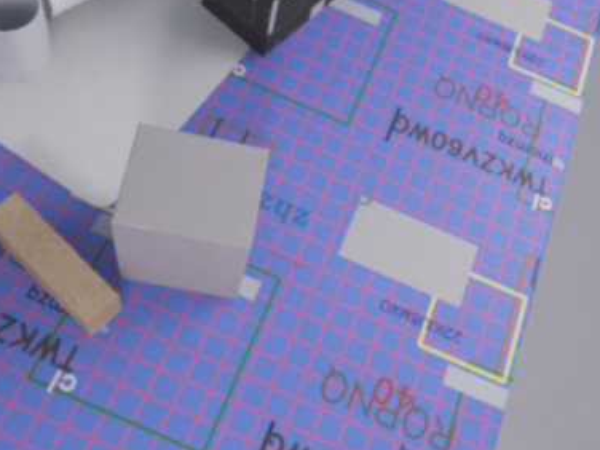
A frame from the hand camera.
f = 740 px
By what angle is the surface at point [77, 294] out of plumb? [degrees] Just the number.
90

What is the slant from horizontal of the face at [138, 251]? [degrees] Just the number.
90

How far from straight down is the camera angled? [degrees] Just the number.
24

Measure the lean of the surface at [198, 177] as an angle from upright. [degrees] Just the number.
90

